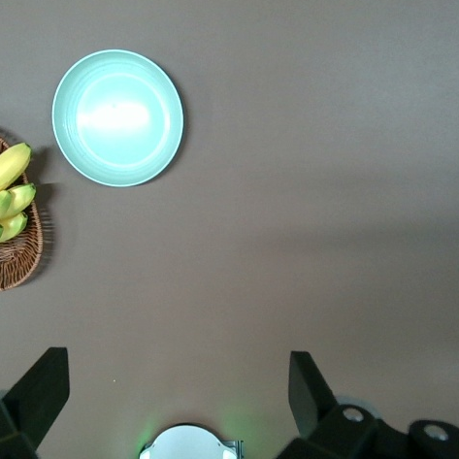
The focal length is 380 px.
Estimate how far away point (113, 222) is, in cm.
62.6
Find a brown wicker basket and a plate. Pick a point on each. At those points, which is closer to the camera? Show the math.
Brown wicker basket: pixel (0, 267), depth ≈ 64.2 cm
Plate: pixel (116, 116), depth ≈ 57.6 cm
Compare the depths: 57.6 < 64.2
Closer: plate
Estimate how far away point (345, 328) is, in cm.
65.4
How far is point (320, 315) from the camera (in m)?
0.651
